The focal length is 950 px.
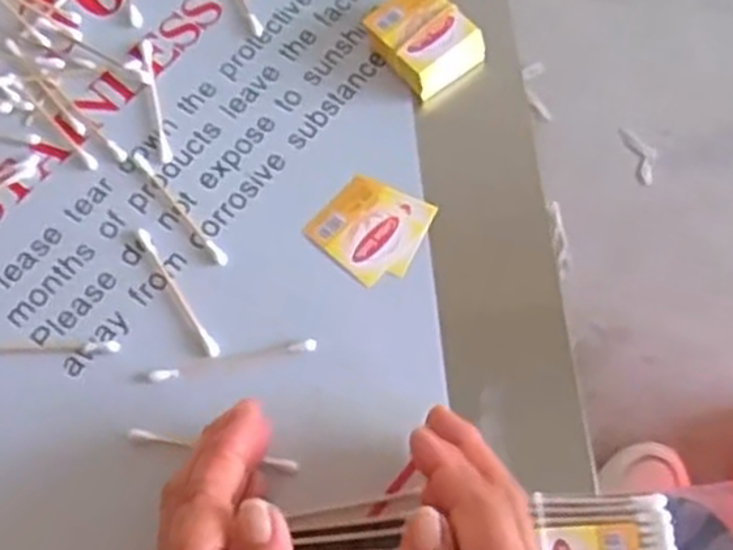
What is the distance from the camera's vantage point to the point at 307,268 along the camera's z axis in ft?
1.433

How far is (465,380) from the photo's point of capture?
0.411 m

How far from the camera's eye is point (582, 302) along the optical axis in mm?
916

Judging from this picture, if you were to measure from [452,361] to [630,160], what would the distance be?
0.617m

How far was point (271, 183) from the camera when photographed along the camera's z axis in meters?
0.457

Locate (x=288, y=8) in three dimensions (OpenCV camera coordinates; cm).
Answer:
(-4.1, -13.9, 49.4)

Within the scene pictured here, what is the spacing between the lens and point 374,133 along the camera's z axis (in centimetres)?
46.3

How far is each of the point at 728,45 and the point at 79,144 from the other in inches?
30.53

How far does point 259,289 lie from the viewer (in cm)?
43.2

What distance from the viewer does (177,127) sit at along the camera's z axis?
0.469m

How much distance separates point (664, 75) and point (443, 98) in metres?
0.611

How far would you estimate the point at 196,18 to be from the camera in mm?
494

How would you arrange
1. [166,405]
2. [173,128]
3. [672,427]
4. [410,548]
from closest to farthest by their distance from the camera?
[410,548] → [166,405] → [173,128] → [672,427]

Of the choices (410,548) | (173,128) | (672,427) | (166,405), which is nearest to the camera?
(410,548)

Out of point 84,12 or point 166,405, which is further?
point 84,12

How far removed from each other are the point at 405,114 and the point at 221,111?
91mm

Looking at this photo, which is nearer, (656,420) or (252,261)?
(252,261)

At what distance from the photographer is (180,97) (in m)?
0.476

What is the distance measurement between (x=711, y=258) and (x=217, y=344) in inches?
24.82

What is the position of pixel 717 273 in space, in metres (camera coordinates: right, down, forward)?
(0.336, -0.001, 0.902)

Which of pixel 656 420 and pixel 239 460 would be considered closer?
pixel 239 460

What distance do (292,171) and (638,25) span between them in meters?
0.690

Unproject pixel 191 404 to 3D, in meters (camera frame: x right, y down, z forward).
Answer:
(-0.075, 0.056, 0.413)
